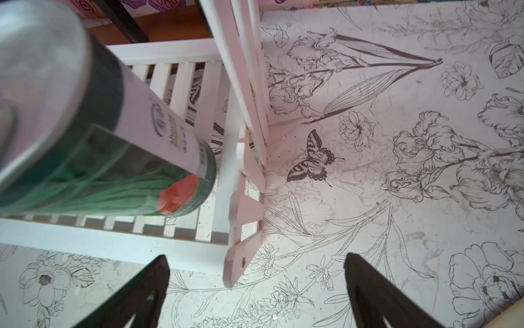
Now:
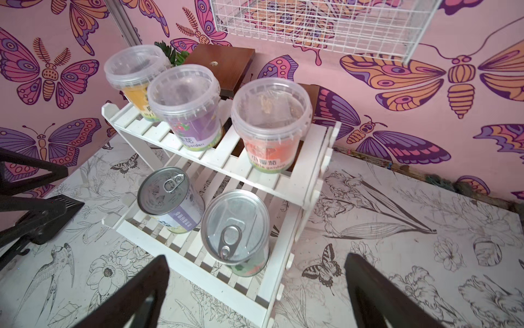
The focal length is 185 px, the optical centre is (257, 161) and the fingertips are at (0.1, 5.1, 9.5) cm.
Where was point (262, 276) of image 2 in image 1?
[214, 200]
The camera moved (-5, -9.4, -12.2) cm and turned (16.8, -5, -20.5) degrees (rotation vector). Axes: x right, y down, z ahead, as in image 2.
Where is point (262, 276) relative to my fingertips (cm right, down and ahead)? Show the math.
Match in image 1: (214, 200)
Lens distortion: small
Without the rotation = (214, 200) rotated by (-16.8, 5, 20.5) degrees = (205, 242)
Shift in x = 205 - 262 = -57 px
Pixels from centre = 205 - 257 = -52 px
Depth = (focal length · move right - pixels from centre · move ahead) / shift = (185 · (-5) - (-52) · (-12.2)) / (-57) = (-925 - 634.4) / (-57) = -1559.4 / (-57) = 27.4 cm
Right of the camera ≈ 0.8 cm
Down from the camera ≈ 16.0 cm
Offset = (right, down, depth) - fingertips = (0.8, 16.0, 27.4) - (0.1, 5.1, 9.5) = (0.7, 10.9, 17.9) cm
Between the fingers? no
